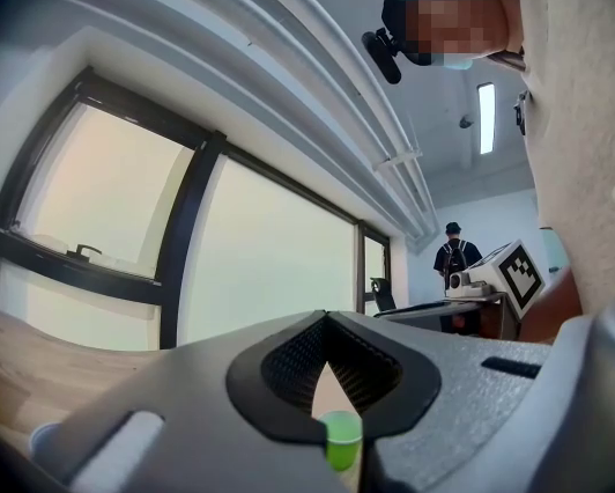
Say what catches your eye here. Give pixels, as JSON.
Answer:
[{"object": "green cup", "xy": [343, 441]}]

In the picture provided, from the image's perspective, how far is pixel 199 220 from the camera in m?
0.866

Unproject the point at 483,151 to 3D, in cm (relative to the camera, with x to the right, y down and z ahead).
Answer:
(246.6, -129.0, 150.8)

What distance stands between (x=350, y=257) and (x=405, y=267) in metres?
1.022

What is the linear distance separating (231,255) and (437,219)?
2697 mm

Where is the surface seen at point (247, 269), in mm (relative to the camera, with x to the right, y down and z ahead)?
(-362, 140, 1054)

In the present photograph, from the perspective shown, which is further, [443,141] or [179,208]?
[443,141]

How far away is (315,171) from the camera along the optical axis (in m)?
1.166

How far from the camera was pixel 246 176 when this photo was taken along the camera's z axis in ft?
3.552

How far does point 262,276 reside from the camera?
3.671ft

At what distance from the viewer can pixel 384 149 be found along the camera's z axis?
1135 mm

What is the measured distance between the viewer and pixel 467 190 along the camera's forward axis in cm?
238.9

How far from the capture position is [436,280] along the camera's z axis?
8.291ft

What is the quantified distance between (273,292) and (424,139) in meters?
2.992

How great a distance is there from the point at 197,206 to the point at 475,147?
12.724 ft

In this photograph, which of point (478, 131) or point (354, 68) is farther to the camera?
point (478, 131)

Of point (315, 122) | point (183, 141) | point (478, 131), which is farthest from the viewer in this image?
point (478, 131)

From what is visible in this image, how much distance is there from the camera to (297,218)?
1371 mm
